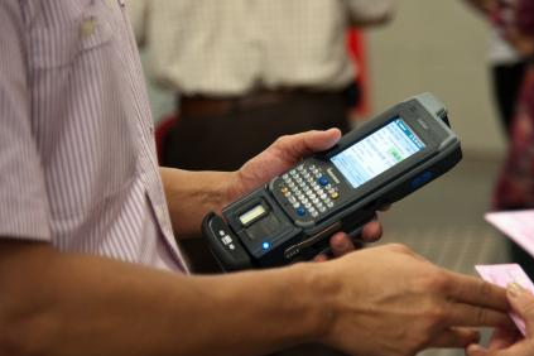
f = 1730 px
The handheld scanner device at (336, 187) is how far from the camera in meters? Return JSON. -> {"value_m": 1.42}
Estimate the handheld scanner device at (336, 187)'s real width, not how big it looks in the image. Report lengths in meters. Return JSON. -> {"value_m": 0.07}
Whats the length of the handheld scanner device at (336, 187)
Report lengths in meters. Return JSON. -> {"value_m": 0.22}
